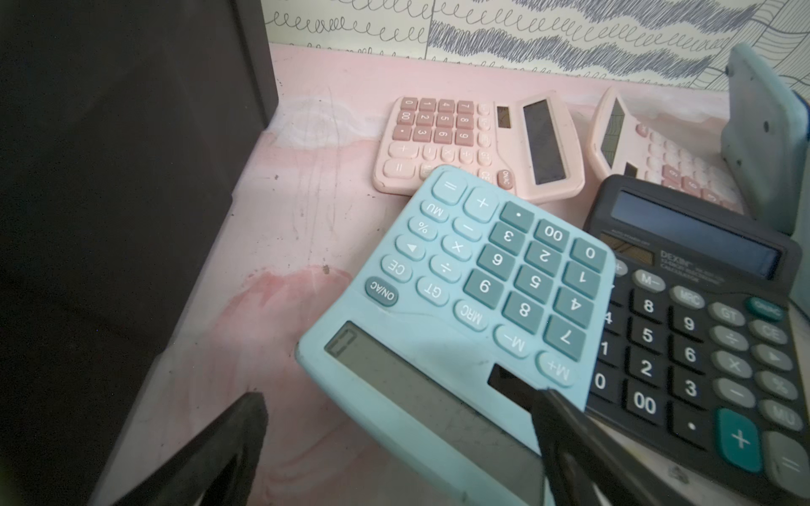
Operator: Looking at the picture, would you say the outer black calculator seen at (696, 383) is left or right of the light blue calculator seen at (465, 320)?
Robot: Right
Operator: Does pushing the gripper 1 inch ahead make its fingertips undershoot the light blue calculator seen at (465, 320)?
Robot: Yes
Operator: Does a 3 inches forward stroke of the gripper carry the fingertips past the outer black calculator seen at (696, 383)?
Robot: Yes
